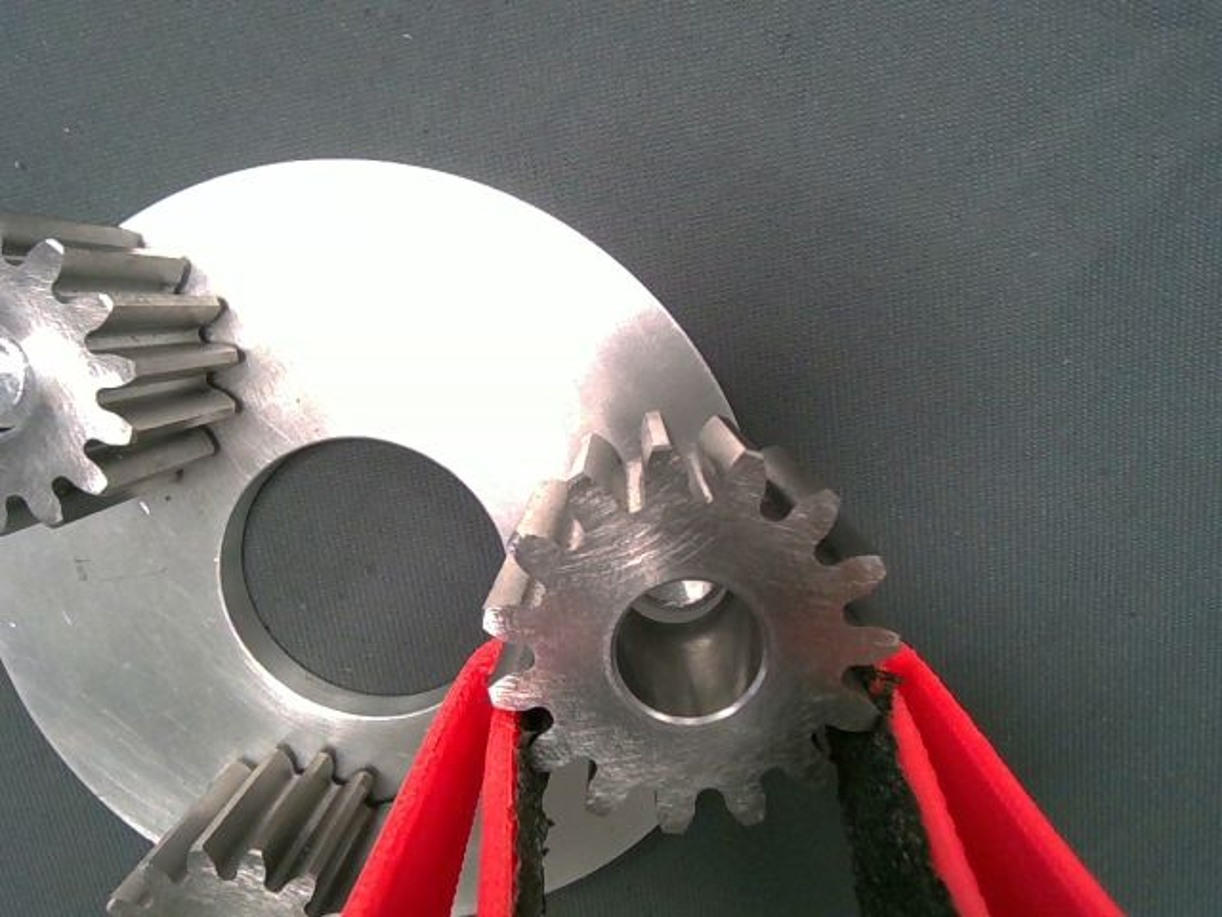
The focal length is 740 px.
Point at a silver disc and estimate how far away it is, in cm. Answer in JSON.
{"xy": [413, 310], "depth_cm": 11.3}
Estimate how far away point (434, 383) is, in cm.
11.5
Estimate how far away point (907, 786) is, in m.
0.070
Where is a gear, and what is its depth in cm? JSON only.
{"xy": [676, 619], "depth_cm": 9.3}
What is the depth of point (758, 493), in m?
0.071
